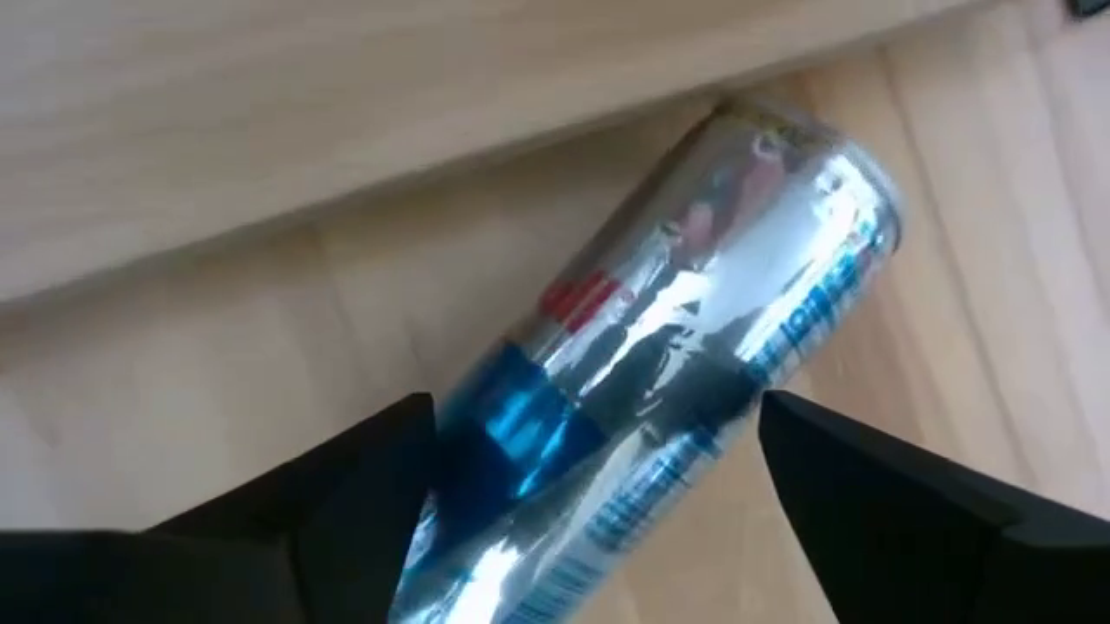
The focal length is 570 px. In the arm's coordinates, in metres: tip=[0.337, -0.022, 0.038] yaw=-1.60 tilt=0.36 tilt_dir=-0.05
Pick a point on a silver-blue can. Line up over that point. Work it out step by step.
Silver-blue can: at (668, 330)
Spot straight below the gripper: (605, 411)
Gap right in the picture ≈ 0.012 m
Gap up in the picture ≈ 0.016 m
Picture right, in the arm's axes = (cos(yaw), sin(yaw)) = (cos(-1.60), sin(-1.60)) = (-0.029, -1.000)
Picture up, in the arm's axes = (-sin(yaw), cos(yaw)) = (1.000, -0.029)
Move = gap right * picture right + gap up * picture up = 0.012 * (-0.029, -1.000) + 0.016 * (1.000, -0.029) = (0.016, -0.012) m
Goal = tip + move = (0.337, -0.022) + (0.016, -0.012) = (0.353, -0.034) m
Distance to move = sqrt(0.016^2 + (-0.012)^2) = 0.02000 m
Lined up before moving (within 0.02 m)? 0.02000 >= 0.02, so no
